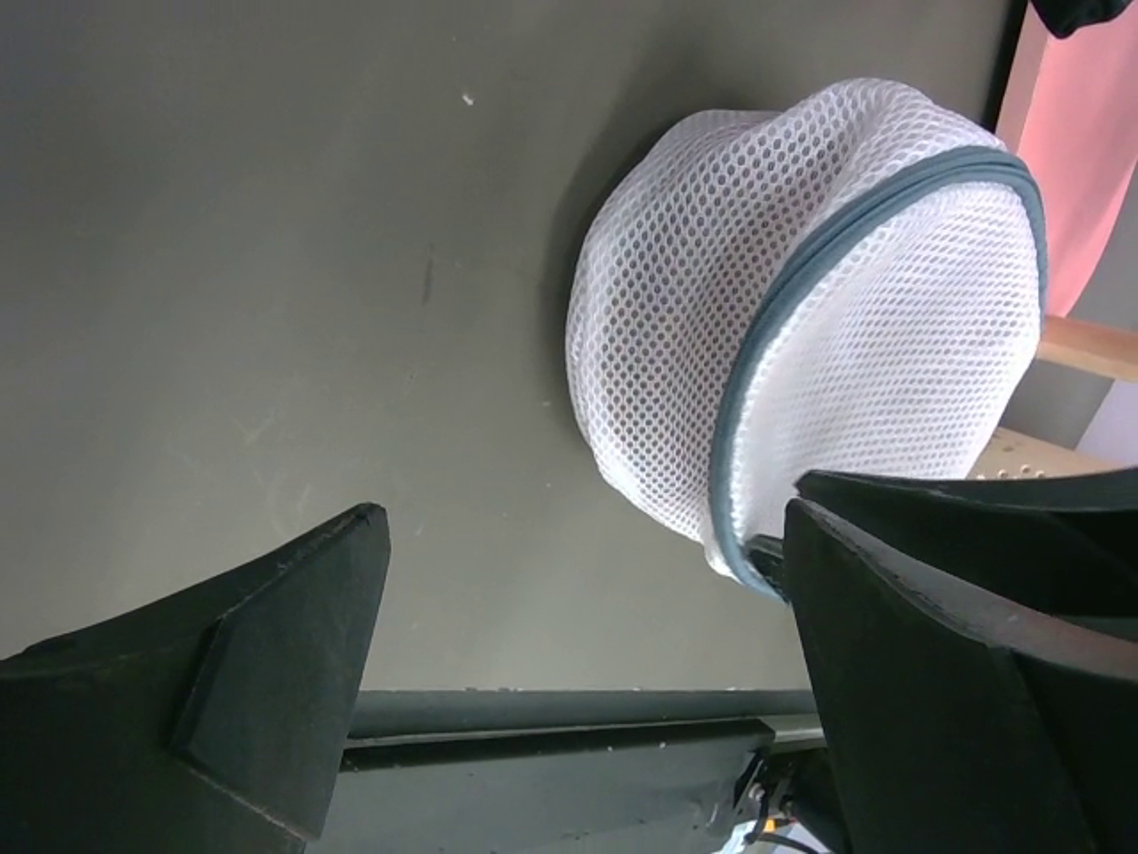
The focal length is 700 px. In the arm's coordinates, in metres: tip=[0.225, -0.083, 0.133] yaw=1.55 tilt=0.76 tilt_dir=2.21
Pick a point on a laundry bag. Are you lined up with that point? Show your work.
Laundry bag: pixel (808, 285)
Where the gripper would land if lowered vertically: (372, 365)
Offset right in the image ≈ 0.082 m
Offset up in the image ≈ 0.037 m
Image right, in the arm's axes = (cos(yaw), sin(yaw)) = (cos(1.55), sin(1.55)) = (0.021, 1.000)
Image up, in the arm's axes = (-sin(yaw), cos(yaw)) = (-1.000, 0.021)
Move = offset right × image right + offset up × image up = 0.082 × (0.021, 1.000) + 0.037 × (-1.000, 0.021) = (-0.035, 0.083) m
Goal = tip + move = (0.225, -0.083) + (-0.035, 0.083) = (0.190, 0.000) m
Length of the move = √((-0.035)² + 0.083²) = 0.090 m
Lined up (within 0.02 m)? 0.090 ≥ 0.02, so no
